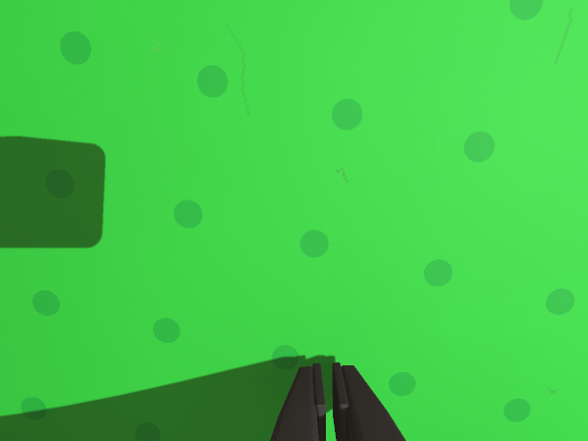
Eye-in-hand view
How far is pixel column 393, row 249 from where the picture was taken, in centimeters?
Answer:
10 centimeters or so.
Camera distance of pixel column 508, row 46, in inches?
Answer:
Maybe 4 inches.
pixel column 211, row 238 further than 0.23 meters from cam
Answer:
No.
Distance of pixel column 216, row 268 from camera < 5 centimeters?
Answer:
No.
